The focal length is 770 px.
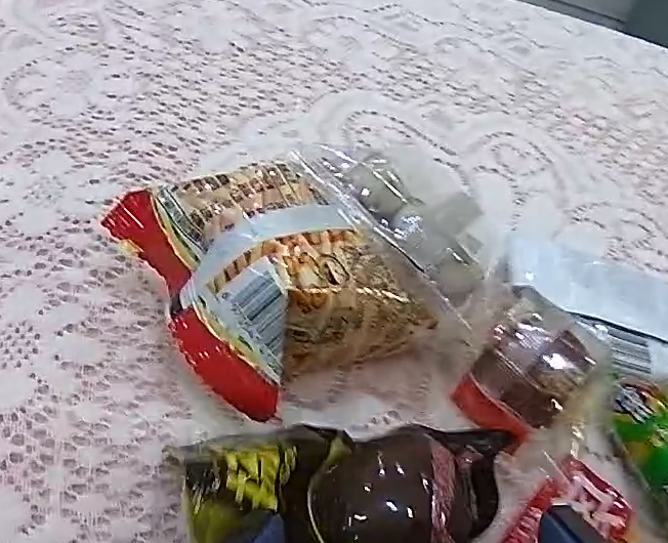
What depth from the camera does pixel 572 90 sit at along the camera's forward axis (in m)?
0.432

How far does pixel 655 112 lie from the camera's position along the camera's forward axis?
447 mm

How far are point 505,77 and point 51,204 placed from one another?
0.873ft

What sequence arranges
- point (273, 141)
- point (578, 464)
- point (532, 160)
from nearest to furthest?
point (578, 464)
point (273, 141)
point (532, 160)

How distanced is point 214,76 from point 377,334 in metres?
0.178

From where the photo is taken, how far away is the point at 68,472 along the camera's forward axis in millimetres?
192

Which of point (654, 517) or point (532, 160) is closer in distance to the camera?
point (654, 517)

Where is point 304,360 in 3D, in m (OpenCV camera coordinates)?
(-0.008, 0.025, 0.214)

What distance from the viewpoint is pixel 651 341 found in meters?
0.272

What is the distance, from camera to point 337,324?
0.207 metres

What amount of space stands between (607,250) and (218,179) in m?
0.187

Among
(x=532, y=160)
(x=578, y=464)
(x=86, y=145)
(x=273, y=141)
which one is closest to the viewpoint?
(x=578, y=464)

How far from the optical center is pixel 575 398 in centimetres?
22.9

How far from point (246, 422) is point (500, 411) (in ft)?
0.246

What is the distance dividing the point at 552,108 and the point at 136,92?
0.225m

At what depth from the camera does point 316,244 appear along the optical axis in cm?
20.6

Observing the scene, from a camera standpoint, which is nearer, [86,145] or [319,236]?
[319,236]

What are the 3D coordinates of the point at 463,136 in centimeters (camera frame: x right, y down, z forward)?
(6.1, -6.5, 35.7)

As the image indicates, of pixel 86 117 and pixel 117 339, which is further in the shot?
pixel 86 117

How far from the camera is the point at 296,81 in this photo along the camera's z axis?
0.358 metres

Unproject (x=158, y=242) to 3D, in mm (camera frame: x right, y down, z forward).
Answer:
(-51, -9, 218)

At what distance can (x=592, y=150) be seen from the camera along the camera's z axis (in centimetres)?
38.7

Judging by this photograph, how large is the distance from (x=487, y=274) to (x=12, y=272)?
157mm
